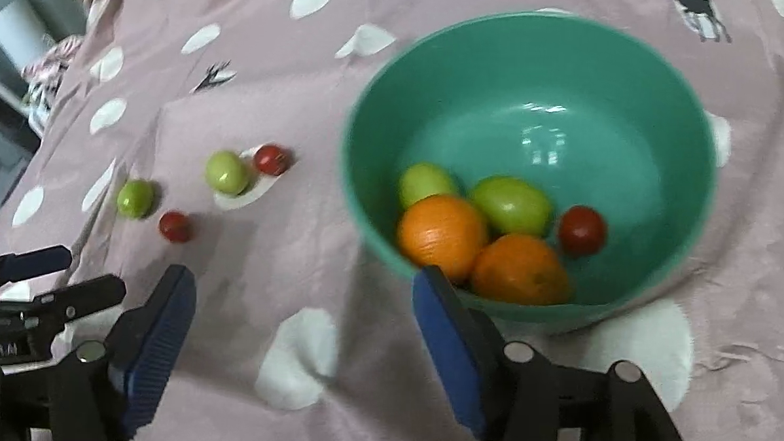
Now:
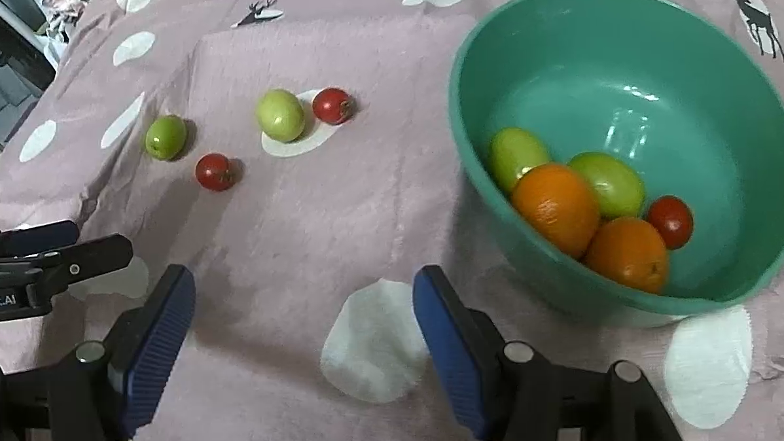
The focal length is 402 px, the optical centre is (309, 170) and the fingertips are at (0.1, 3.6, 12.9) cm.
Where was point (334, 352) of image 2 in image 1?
[267, 371]
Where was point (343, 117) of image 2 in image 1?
[279, 169]
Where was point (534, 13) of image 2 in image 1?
[434, 53]
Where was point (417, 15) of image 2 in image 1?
[342, 67]
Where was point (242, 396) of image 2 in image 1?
[199, 412]
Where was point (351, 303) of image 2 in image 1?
[281, 329]
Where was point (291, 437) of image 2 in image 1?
out of view
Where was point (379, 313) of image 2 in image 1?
[300, 336]
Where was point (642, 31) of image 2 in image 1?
[549, 49]
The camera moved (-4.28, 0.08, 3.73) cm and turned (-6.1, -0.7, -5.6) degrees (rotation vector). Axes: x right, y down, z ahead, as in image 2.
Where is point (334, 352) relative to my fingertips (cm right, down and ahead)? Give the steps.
Match in image 1: (267, 371)
Lens distortion: too large to triangulate
Depth by eye: about 18.1 cm
Right of the camera: about 1.2 cm
Down from the camera: about 8.9 cm
Offset = (right, down, depth) - fingertips = (1.2, 8.9, 18.1) - (0.1, 3.6, 12.9) = (1.1, 5.3, 5.2) cm
Between the fingers? no
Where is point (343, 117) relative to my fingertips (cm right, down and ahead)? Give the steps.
Match in image 1: (279, 169)
Lens distortion: small
With the camera's turn undone = (279, 169) rotated by (6.1, 0.7, 5.6) degrees = (286, 123)
Disparity in x = 286 - 343 = -57 px
Pixels from centre = 286 - 309 = -23 px
Depth = (focal length * move right - pixels from centre * move ahead) / disparity = (402 * (-4.28) - (-23) * 3.73) / (-57) = (-1720.56 - (-85.79)) / (-57) = -1634.77 / (-57) = 28.7 cm
Right of the camera = (x - centre x) * depth / focal length = (343 - 309) * 28.7 / 402 = 2.4 cm
Down from the camera = (y - centre y) * depth / focal length = (117 - 170) * 28.7 / 402 = -3.8 cm
Offset = (right, down, depth) - fingertips = (2.4, -3.8, 28.7) - (0.1, 3.6, 12.9) = (2.3, -7.4, 15.8) cm
Between the fingers? no
